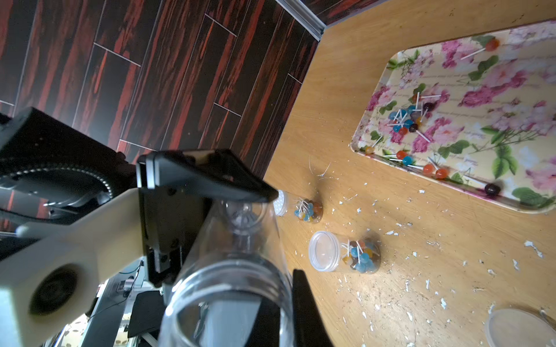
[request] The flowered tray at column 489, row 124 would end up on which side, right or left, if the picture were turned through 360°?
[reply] right
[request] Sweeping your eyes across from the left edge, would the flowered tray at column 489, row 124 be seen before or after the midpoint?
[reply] after
